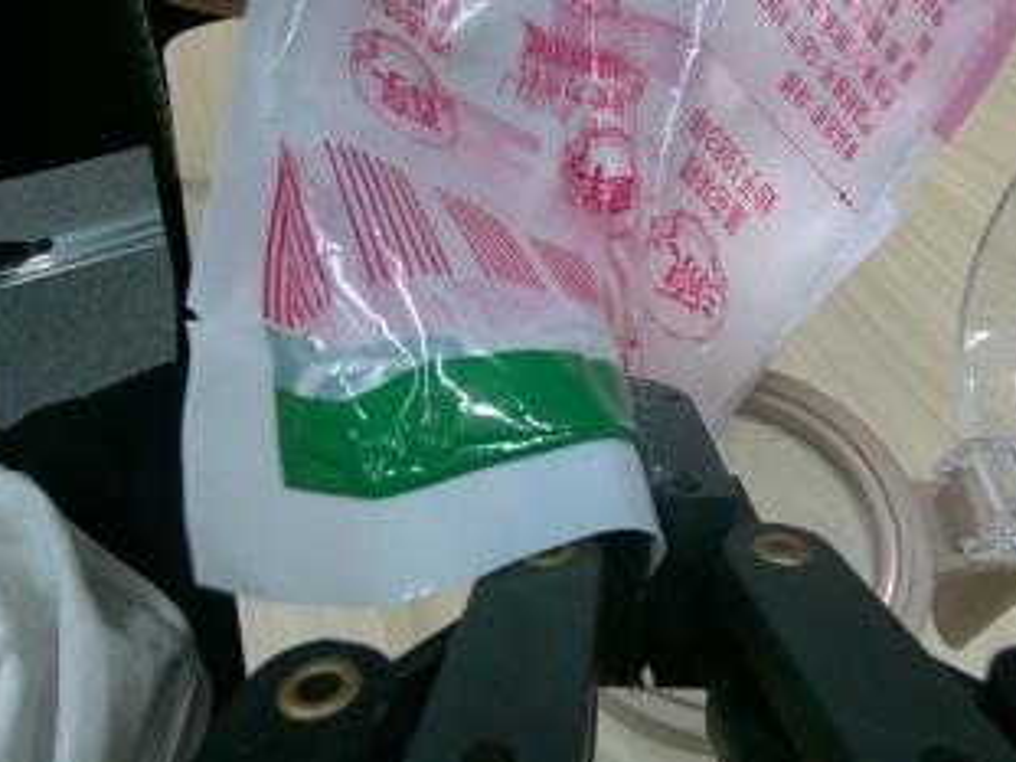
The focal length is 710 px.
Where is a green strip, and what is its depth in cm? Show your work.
Position in the image: (468, 413)
Endpoints: (282, 451), (630, 389)
Size in pixels = sqrt((630 - 282)^2 + (451 - 389)^2) = 353 px
True size: about 4.3 cm
Distance = focal length * true size / size in pixels = 710 * 4.3 / 353 = 8.6 cm
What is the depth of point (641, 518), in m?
0.08
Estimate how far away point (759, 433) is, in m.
0.16
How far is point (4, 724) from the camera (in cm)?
23.3
